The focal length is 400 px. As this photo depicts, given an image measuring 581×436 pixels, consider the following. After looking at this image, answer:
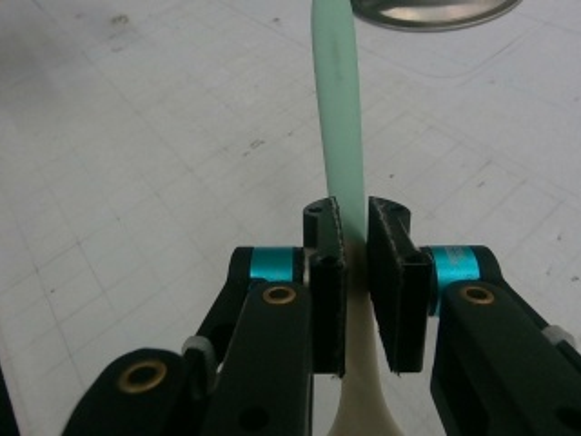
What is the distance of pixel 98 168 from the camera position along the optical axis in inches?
9.85

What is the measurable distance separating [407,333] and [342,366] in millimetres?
15

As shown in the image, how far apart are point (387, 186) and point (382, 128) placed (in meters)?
0.044

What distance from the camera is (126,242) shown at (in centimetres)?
21.1

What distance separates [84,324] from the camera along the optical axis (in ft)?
0.612

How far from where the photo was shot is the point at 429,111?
228mm

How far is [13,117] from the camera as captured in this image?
304 mm

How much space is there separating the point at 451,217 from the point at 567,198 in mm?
55

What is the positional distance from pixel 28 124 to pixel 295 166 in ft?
0.686

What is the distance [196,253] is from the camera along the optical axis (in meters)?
0.198

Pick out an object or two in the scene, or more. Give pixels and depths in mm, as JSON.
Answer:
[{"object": "utensil", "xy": [340, 109], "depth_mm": 98}]

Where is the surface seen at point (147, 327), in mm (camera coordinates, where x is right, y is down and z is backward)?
(-63, 49, -179)

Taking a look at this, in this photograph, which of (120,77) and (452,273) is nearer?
(452,273)

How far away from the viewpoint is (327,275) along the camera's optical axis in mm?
76

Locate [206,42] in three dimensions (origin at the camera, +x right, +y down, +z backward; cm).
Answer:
(-6.7, -14.1, -31.9)

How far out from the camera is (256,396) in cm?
4.9

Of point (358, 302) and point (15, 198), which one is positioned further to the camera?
point (15, 198)

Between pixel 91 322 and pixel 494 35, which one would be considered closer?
pixel 91 322
